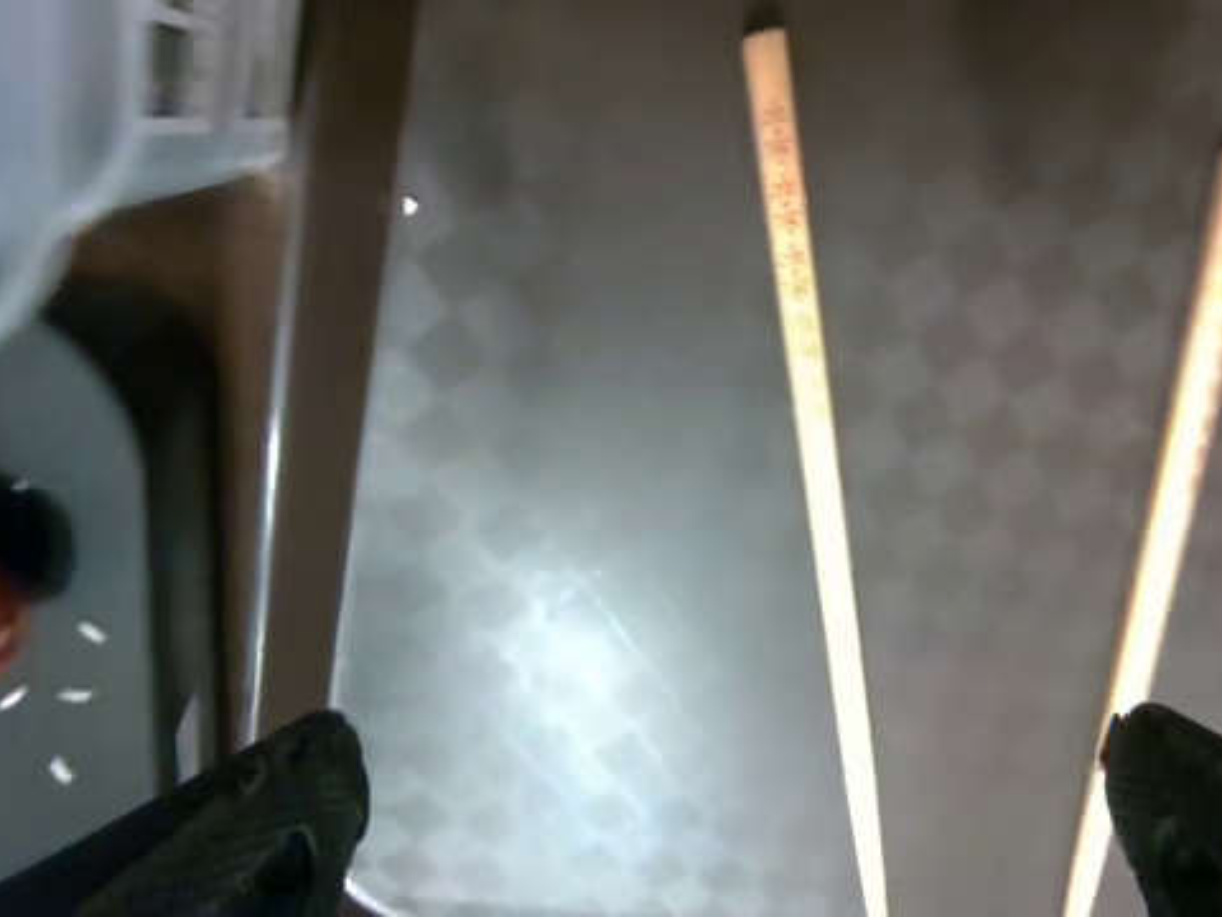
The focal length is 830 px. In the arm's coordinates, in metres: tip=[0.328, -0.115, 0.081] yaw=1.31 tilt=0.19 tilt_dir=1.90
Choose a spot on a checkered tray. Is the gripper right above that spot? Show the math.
Checkered tray: pixel (546, 459)
Where the gripper would land: (662, 477)
Gap right in the image ≈ -0.024 m
Gap up in the image ≈ 0.005 m
Image right, in the arm's axes = (cos(yaw), sin(yaw)) = (cos(1.31), sin(1.31)) = (0.258, 0.966)
Image up, in the arm's axes = (-sin(yaw), cos(yaw)) = (-0.966, 0.258)
Move = gap right × image right + gap up × image up = -0.024 × (0.258, 0.966) + 0.005 × (-0.966, 0.258) = (-0.011, -0.022) m
Goal = tip + move = (0.328, -0.115) + (-0.011, -0.022) = (0.317, -0.137) m
Distance to move = √((-0.011)² + (-0.022)²) = 0.025 m
Lined up (within 0.02 m)? 0.025 ≥ 0.02, so no
